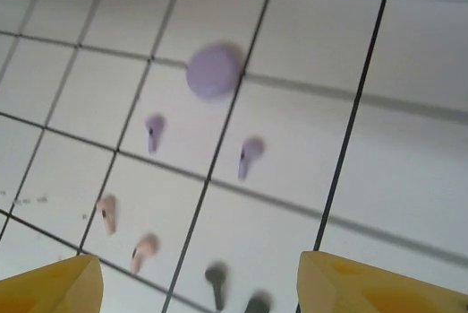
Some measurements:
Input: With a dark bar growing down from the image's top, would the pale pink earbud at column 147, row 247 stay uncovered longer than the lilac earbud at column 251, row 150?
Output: yes
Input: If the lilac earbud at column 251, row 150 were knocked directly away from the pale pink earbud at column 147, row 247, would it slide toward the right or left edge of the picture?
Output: right
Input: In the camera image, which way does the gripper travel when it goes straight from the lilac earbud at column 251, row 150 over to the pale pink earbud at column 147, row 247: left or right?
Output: left
